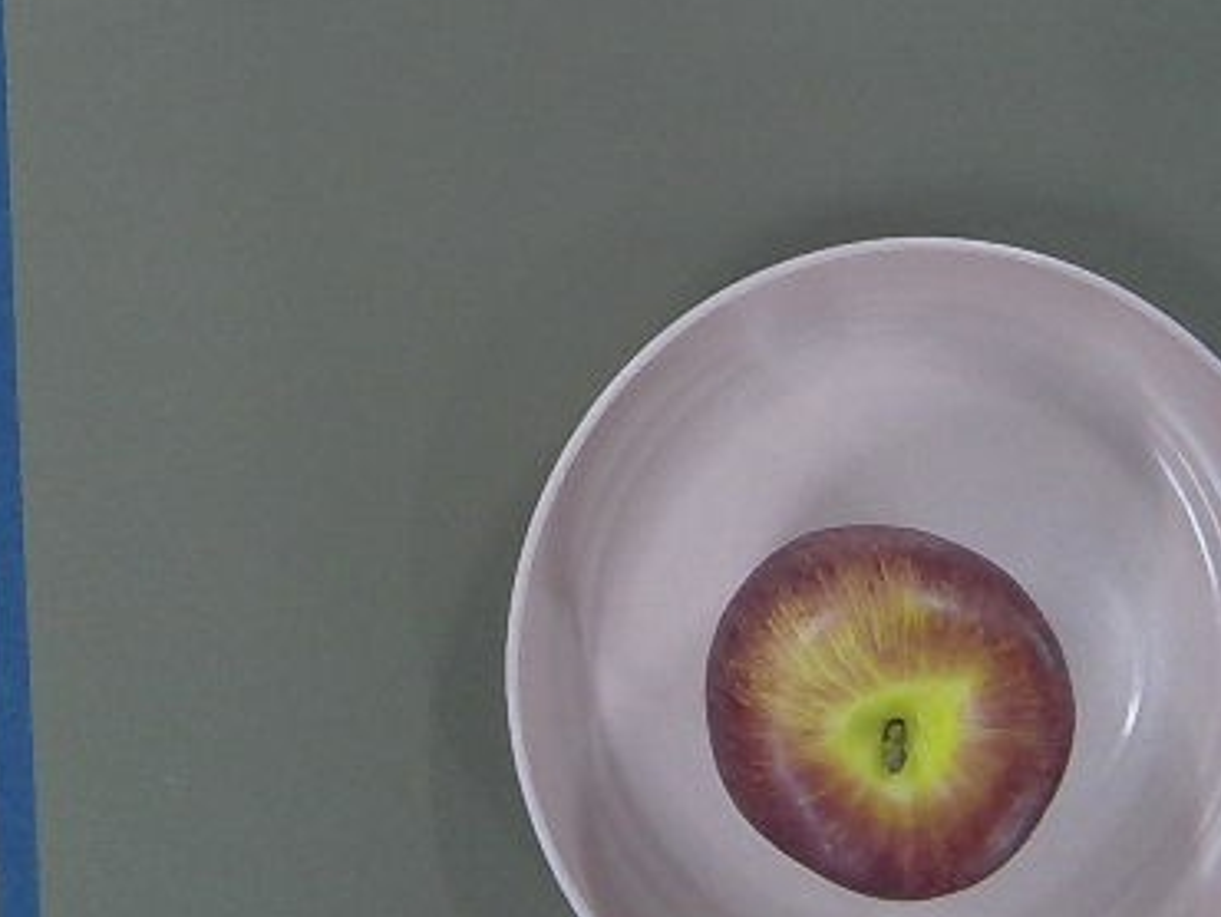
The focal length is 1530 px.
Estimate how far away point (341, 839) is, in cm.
37.7
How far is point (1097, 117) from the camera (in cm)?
40.5
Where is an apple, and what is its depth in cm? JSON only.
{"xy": [889, 681], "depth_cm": 31.6}
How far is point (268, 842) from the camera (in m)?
0.38
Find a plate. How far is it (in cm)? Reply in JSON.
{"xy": [978, 394], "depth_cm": 39.0}
